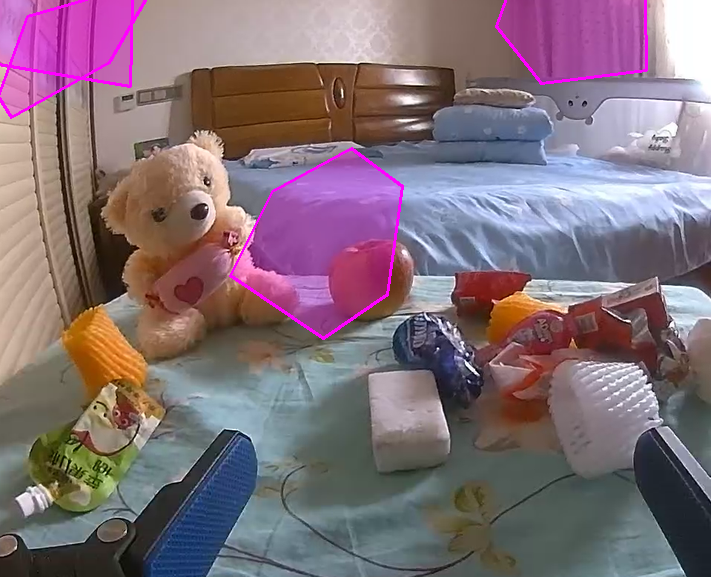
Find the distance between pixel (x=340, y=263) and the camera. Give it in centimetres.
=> 46.8 cm
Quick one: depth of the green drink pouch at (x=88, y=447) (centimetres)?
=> 26.0 cm
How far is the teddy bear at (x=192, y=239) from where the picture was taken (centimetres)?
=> 40.2 cm
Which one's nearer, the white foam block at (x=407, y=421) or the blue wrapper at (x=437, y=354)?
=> the white foam block
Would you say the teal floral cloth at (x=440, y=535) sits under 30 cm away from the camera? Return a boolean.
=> true
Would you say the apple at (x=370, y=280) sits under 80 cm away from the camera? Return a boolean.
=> true
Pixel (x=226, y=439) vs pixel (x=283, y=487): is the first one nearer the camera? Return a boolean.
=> true
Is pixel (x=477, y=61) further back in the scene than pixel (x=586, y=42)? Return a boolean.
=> true
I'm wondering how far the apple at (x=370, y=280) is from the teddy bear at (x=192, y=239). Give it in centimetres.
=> 17.5 cm
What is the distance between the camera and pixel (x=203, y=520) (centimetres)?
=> 8.2 cm
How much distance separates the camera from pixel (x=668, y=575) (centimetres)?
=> 15.1 cm
